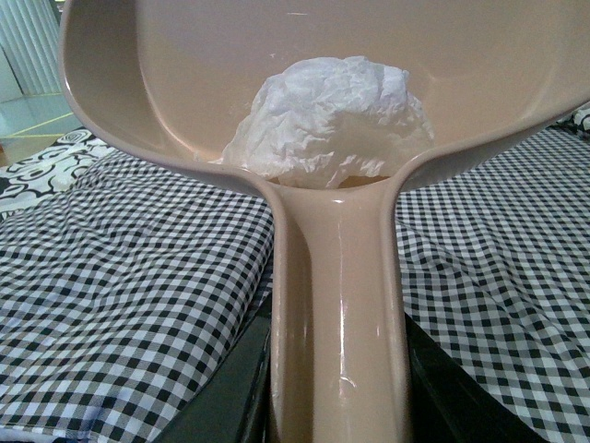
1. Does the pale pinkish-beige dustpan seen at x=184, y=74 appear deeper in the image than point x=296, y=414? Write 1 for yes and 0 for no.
1
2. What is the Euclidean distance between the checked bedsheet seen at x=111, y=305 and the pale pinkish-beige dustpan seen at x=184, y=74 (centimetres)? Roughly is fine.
Around 35 cm.
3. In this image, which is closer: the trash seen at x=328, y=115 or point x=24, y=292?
The trash seen at x=328, y=115.
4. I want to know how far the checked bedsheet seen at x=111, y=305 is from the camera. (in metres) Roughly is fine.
Around 0.44 m.
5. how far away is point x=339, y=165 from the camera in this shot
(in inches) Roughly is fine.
Around 5 in.
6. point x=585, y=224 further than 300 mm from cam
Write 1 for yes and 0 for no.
1
